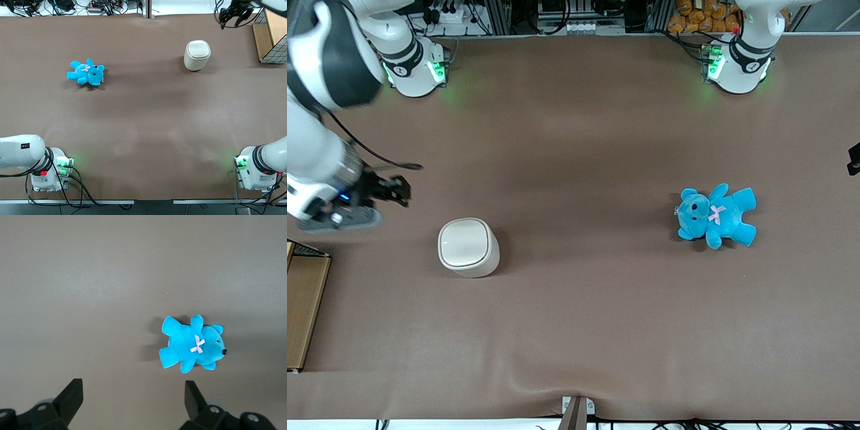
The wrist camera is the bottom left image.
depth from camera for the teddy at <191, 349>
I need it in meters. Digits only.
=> 0.51
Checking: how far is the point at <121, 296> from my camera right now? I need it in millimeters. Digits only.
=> 531
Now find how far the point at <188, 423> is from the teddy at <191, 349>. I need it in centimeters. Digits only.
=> 44
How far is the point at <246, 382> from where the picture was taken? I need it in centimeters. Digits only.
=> 56
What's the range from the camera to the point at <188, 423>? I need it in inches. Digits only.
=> 3
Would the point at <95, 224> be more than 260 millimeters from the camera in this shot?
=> Yes
